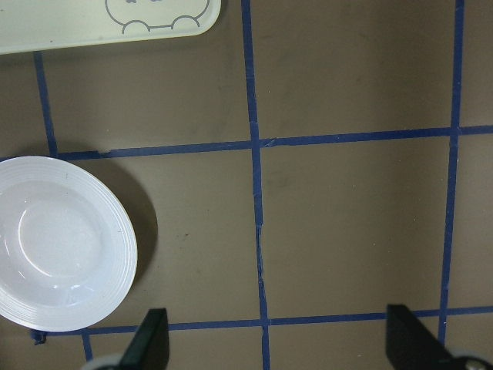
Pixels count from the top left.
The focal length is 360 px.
How far should you strafe to line up with the plate at [69, 244]?
Answer:
24.1 centimetres to the left
Tell me whether the jaws would still fall short of the plate at [69, 244] once pushed 15 centimetres along their axis. (yes/no)
Answer:
Yes
